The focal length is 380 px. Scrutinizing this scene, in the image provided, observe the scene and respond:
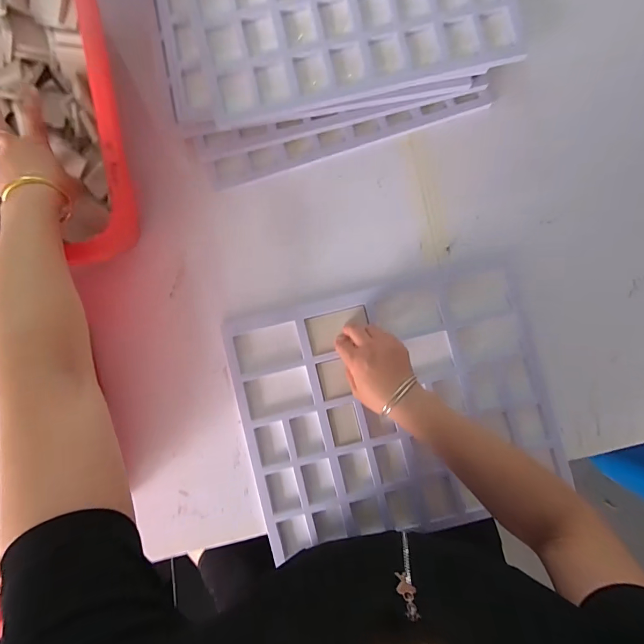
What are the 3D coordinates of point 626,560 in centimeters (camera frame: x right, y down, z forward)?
(25.8, 20.2, 32.1)

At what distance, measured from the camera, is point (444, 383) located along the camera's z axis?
540 mm

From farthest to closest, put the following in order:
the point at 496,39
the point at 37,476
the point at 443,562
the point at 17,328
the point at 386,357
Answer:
the point at 443,562 → the point at 496,39 → the point at 386,357 → the point at 17,328 → the point at 37,476

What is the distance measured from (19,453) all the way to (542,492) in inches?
17.18

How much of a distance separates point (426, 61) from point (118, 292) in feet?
1.717

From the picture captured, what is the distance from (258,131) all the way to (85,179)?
0.240 meters

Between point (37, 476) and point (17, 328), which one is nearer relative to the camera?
point (37, 476)

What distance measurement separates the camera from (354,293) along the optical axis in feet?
1.831

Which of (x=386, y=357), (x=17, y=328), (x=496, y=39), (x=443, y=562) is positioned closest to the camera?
(x=17, y=328)

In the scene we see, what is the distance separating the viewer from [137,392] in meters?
0.534

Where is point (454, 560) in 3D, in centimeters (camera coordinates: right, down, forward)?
(20.9, 37.6, 59.5)

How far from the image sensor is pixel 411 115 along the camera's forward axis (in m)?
0.570

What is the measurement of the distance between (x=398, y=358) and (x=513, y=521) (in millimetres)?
208

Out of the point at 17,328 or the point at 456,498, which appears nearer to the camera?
the point at 17,328

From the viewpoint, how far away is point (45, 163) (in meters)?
0.426

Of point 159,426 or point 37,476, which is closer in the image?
point 37,476

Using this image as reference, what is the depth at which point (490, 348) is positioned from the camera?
54.6 centimetres

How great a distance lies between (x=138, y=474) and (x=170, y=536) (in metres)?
0.096

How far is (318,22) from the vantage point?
51.7cm

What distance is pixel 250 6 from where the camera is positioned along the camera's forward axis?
1.688 feet

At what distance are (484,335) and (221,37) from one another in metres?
0.536

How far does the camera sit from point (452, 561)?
23.44 inches

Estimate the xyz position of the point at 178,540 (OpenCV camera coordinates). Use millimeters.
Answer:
(-197, 301, 519)
